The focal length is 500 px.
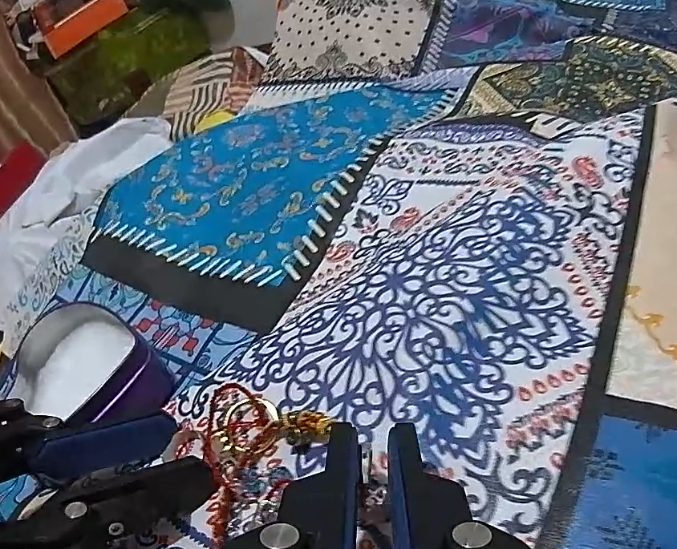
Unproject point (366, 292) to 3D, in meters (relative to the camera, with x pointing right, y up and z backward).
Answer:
(0.010, -0.006, -0.181)

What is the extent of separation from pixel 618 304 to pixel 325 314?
0.351ft

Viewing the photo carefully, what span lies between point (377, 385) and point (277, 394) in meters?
0.04

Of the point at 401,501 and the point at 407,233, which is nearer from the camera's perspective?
the point at 401,501

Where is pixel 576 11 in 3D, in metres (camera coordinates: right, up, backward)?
(0.293, 0.342, -0.513)

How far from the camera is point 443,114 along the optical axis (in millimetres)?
375

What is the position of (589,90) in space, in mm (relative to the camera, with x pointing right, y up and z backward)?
(195, 150, -337)

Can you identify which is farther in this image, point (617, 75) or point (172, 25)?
point (172, 25)

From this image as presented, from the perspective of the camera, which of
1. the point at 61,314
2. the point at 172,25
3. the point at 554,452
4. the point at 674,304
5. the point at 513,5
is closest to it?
the point at 554,452

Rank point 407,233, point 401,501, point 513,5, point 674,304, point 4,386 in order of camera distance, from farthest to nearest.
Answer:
1. point 513,5
2. point 4,386
3. point 407,233
4. point 674,304
5. point 401,501

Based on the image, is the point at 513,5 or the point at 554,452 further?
the point at 513,5

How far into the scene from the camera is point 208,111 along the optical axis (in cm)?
100.8

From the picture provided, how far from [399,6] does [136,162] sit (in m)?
0.56

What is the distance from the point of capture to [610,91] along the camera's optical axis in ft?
1.09

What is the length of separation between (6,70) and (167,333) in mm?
1808

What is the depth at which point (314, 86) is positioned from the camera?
1.864 feet

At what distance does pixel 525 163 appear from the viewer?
0.686 ft

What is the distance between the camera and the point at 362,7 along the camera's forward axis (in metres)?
0.55

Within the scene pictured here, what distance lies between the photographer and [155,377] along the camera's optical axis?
0.22 meters

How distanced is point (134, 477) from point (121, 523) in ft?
0.05

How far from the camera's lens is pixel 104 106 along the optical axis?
1.53 meters

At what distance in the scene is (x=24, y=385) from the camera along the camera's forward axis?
9.13 inches

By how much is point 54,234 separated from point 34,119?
120.3 cm
